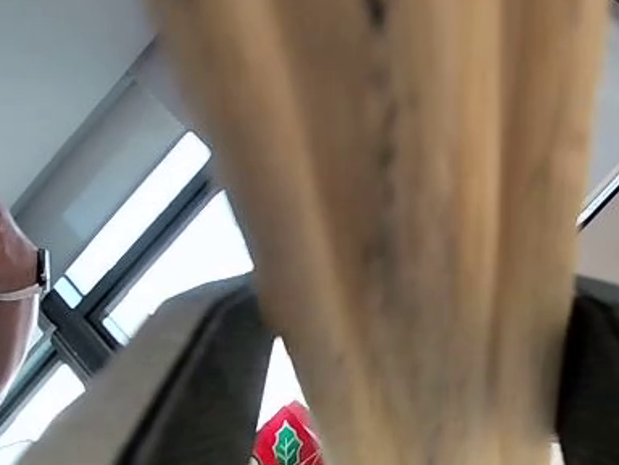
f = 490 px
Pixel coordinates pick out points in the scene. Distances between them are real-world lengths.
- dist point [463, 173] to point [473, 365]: 3 cm
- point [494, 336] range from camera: 7 cm
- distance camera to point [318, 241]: 6 cm
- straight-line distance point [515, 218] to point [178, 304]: 5 cm
